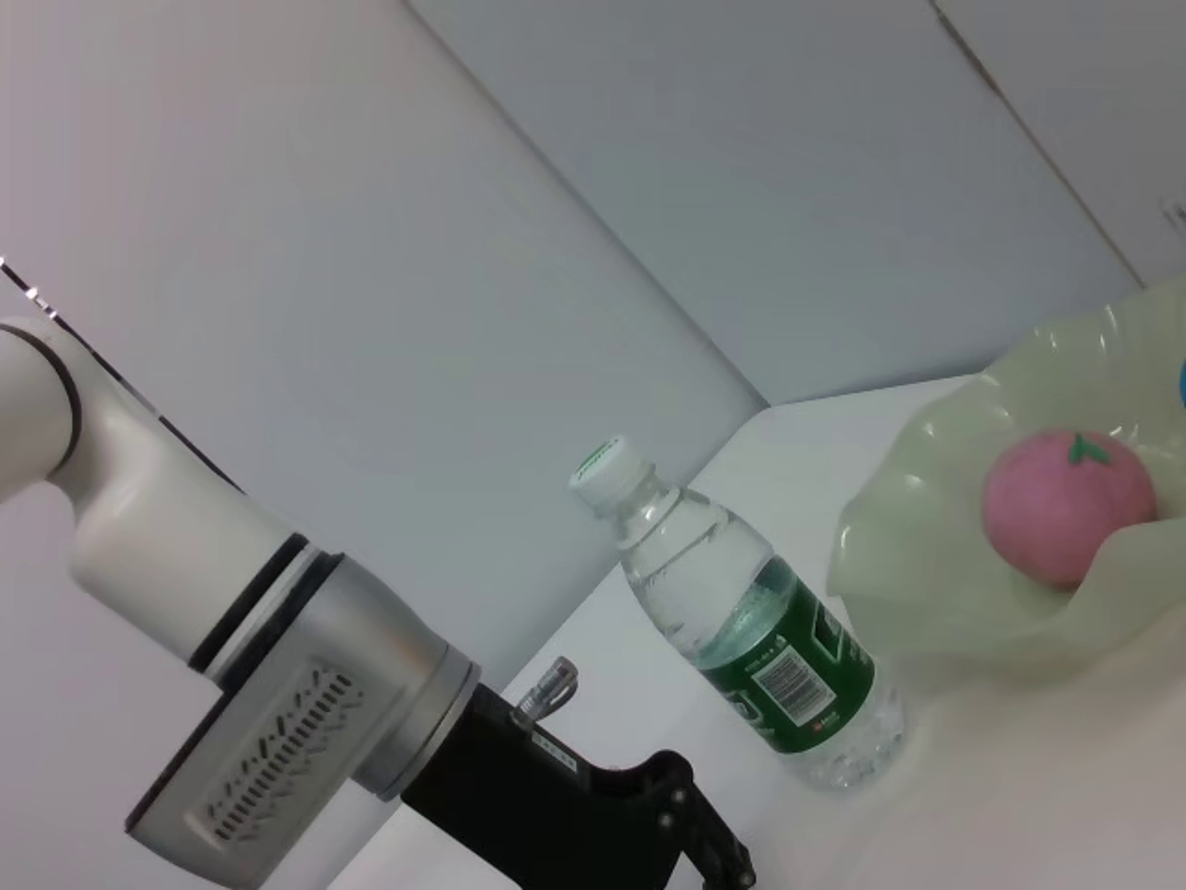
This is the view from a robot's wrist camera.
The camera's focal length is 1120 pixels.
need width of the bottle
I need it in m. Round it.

0.06 m

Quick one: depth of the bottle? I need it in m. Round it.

0.46 m

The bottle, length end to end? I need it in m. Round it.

0.18 m

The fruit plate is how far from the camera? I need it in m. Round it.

0.52 m

